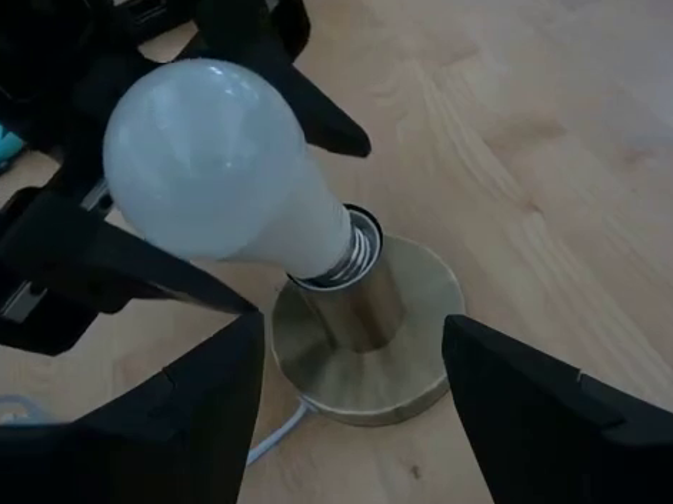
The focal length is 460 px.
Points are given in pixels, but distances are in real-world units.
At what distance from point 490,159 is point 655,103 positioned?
0.10 meters

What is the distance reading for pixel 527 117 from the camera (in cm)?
29.7

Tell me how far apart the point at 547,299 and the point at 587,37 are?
20.3 cm

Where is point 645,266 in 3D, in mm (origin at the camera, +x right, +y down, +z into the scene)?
(145, 7, 227)

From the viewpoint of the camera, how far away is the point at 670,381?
0.20 m

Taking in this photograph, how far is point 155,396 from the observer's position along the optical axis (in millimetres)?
65

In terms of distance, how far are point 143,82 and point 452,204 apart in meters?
0.20

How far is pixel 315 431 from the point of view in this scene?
22.0 cm

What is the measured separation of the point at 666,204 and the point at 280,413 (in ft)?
0.72

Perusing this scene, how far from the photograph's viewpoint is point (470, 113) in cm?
31.2

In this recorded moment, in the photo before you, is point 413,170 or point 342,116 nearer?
point 342,116

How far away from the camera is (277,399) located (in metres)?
0.23

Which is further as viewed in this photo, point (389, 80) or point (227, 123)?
point (389, 80)

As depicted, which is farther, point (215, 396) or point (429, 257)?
point (429, 257)

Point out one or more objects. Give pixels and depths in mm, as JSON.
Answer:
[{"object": "round brass socket disc", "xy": [369, 350], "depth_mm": 221}, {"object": "white lightbulb", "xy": [222, 164], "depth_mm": 112}]

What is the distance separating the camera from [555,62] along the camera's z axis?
318 millimetres

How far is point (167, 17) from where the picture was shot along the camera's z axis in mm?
485

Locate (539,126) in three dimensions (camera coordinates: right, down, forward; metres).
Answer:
(0.123, -0.076, 0.291)
